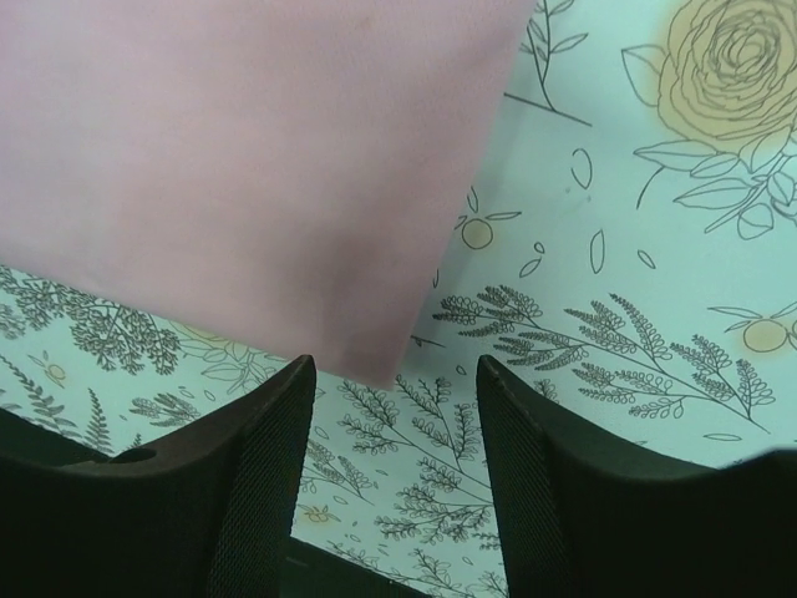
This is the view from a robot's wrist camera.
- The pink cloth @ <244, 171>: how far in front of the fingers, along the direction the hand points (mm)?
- 42 mm.
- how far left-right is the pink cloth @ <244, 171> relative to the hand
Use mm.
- 45 mm left.
